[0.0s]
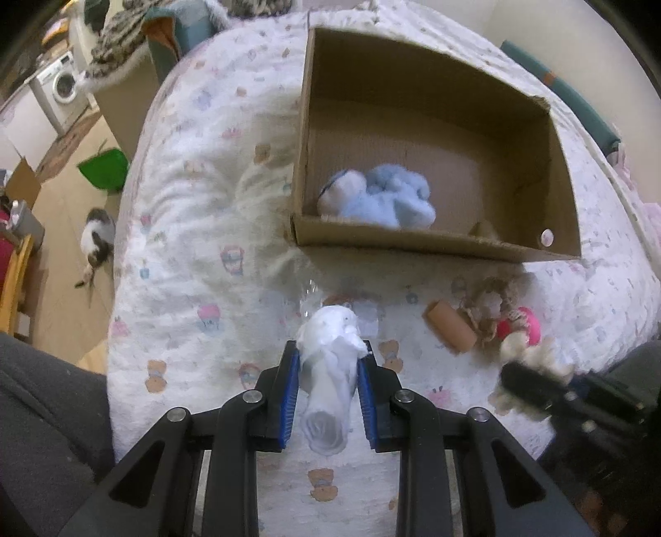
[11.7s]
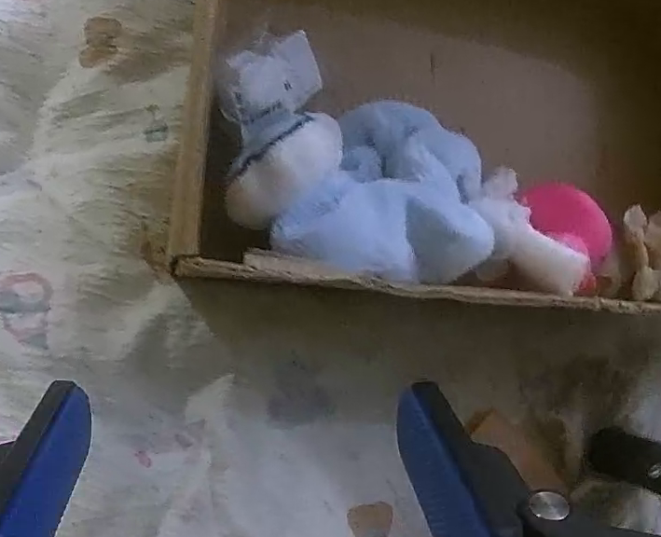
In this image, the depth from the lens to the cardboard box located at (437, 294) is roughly 14.3 centimeters.
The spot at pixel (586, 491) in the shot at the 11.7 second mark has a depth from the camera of 21.0 centimeters.
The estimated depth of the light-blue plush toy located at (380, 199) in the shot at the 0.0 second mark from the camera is 17.8 centimeters.
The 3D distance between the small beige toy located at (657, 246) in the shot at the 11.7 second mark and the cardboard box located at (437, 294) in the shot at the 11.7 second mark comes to 18.9 centimeters.
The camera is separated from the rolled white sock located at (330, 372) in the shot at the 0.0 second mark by 9.8 centimeters.
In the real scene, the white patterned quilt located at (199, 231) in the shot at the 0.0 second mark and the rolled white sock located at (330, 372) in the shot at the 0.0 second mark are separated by 17.4 centimeters, point to point.
